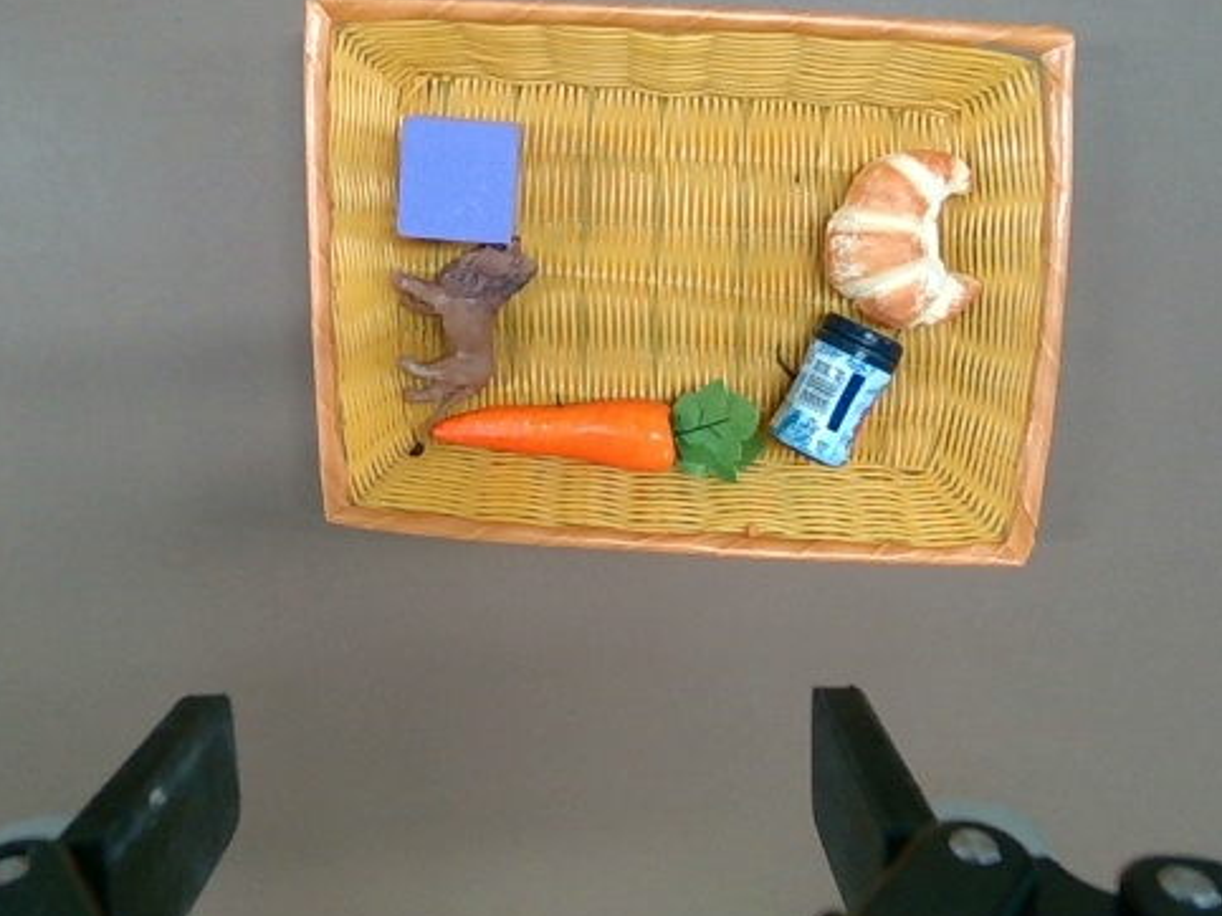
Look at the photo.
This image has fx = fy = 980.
### In a selfie-style mirrored version of this photo, is the golden croissant on the right side?
no

### After a horizontal flip of this frame, like a selfie preview, where would the golden croissant appear: left or right?
left

### Suppose the right arm holds the yellow basket at pixel x=697, y=140 and the left arm holds the purple cube at pixel x=461, y=165, each across its width. Which arm has its fingers farther apart, left arm or right arm?
right arm

